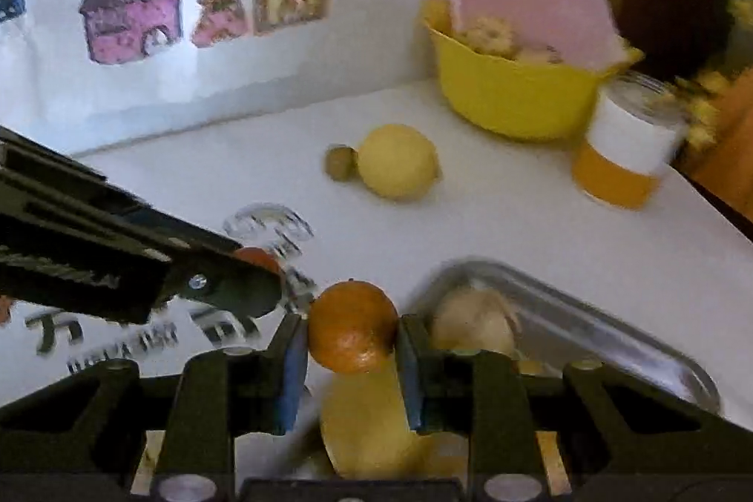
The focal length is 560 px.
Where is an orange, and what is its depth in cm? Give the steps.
Location: (353, 325)
Edge pixels: (352, 279), (354, 373)
Apparent size = √((354 − 352)² + (373 − 279)²) = 94 px
Physical size ≈ 2.3 cm
Distance from the camera = focal length × physical size ÷ apparent size = 560 × 2.3 ÷ 94 = 13.7 cm
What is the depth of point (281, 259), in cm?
34.8
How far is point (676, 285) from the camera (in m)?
0.37
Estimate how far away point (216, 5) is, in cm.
39.1
